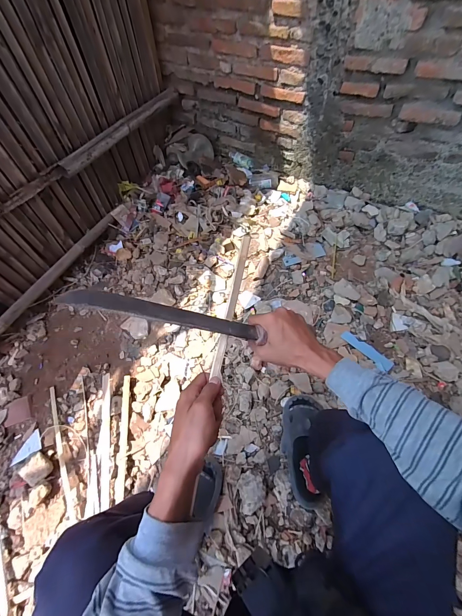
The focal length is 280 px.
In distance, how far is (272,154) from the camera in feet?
5.050

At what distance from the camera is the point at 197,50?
1.357 meters

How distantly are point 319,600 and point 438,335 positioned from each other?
1.030 metres

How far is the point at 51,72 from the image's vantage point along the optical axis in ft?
3.244

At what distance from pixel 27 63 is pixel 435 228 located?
1.758m

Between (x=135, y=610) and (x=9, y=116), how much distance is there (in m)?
1.292

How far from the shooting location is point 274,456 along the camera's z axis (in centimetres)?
88.5

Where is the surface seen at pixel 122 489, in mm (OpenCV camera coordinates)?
(-324, 539, 840)

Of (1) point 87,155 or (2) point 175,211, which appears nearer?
(1) point 87,155

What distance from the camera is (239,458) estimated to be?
2.884 ft

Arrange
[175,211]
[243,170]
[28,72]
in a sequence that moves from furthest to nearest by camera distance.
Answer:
[243,170]
[175,211]
[28,72]

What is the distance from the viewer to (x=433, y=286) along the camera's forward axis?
1.209 meters

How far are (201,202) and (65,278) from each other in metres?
0.737

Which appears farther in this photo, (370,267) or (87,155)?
(370,267)

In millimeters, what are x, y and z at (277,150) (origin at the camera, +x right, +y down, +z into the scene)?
(247, -842, 1508)

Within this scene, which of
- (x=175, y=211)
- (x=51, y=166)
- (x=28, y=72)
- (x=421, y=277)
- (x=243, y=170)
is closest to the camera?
(x=28, y=72)

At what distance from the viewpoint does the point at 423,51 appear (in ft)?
3.364

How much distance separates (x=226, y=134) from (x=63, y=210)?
3.154ft

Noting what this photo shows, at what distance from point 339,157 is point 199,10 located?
88.5 centimetres

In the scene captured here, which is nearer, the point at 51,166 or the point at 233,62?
the point at 51,166

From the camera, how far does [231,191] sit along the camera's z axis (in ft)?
4.870

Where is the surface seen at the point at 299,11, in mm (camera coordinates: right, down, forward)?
(258, -1115, 1062)

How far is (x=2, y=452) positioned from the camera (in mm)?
935
